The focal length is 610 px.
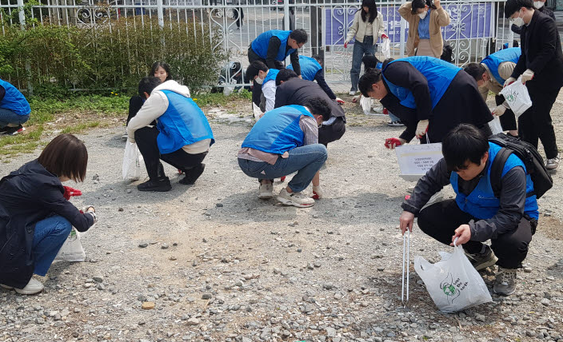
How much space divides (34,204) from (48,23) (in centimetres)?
754

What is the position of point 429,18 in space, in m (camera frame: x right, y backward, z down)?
(2.21, -8.93, -2.27)

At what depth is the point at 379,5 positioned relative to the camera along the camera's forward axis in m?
11.2

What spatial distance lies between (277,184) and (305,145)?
0.88 m

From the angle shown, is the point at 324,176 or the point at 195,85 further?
the point at 195,85

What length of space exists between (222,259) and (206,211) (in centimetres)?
109

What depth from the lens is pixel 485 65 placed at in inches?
256

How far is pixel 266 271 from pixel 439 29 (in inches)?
237

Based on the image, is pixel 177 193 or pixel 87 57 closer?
pixel 177 193

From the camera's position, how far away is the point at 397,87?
16.6ft

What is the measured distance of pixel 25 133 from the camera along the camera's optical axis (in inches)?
337

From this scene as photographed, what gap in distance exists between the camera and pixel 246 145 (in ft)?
17.4

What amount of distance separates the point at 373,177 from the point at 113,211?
2.58 m

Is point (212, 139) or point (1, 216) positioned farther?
point (212, 139)

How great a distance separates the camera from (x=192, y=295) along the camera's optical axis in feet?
12.9

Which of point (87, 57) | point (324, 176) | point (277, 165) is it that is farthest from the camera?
point (87, 57)

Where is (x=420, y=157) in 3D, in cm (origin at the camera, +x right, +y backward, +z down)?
(109, -473, -11)

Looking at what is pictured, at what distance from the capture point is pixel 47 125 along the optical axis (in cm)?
900

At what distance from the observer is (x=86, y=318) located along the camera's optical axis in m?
3.68

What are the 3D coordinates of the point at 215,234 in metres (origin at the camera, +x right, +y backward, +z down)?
(-0.52, -4.90, 0.50)

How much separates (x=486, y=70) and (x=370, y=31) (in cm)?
431

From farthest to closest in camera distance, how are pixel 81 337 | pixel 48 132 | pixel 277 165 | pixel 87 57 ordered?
pixel 87 57
pixel 48 132
pixel 277 165
pixel 81 337

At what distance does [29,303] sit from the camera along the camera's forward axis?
12.7ft
